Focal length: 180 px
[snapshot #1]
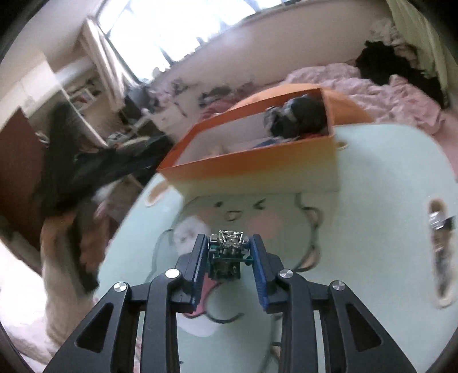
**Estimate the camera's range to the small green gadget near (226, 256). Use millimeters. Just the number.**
113

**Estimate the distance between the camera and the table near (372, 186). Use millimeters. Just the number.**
135

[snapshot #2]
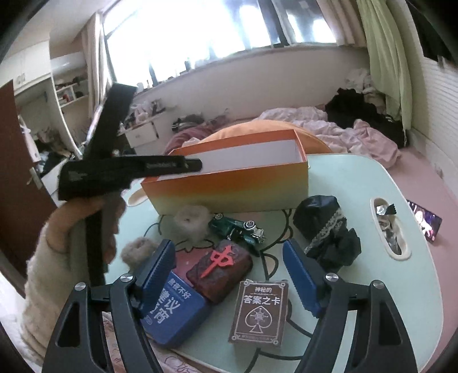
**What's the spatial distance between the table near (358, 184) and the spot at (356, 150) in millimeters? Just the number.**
429

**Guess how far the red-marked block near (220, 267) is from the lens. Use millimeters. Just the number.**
149

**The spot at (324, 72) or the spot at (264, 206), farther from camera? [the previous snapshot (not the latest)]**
spot at (324, 72)

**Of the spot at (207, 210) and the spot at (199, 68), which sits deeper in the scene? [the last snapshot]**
spot at (199, 68)

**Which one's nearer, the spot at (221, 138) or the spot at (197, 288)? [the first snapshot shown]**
spot at (197, 288)

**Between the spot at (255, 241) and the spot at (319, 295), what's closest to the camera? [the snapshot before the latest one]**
spot at (319, 295)

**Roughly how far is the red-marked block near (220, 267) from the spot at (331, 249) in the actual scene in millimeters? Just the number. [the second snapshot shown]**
99

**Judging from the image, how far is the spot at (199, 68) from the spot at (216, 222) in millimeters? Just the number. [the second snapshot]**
1582

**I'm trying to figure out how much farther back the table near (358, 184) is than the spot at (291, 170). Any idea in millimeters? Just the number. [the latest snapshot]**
30

